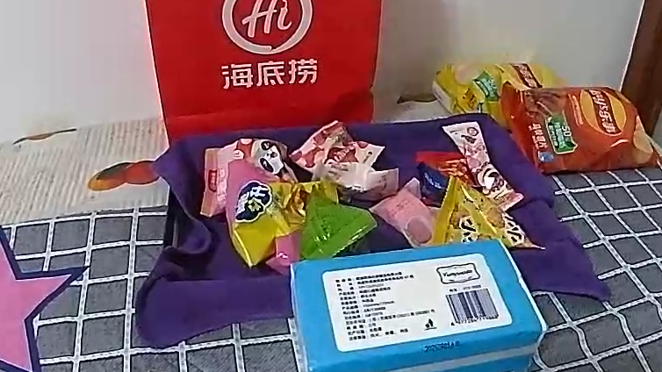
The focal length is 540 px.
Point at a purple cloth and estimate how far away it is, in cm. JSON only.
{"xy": [201, 289], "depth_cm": 37.1}
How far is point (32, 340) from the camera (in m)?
0.35
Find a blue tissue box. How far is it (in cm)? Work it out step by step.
Pixel: (420, 320)
Opposite edges: (300, 339), (534, 306)
Apparent span = sqrt((534 - 300)**2 + (339 - 306)**2) = 236 px
Actual span ~ 15.5 cm
Depth = focal length * actual span / apparent span = 540 * 15.5 / 236 = 35.5 cm
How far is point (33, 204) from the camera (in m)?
0.47
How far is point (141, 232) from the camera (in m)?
0.45
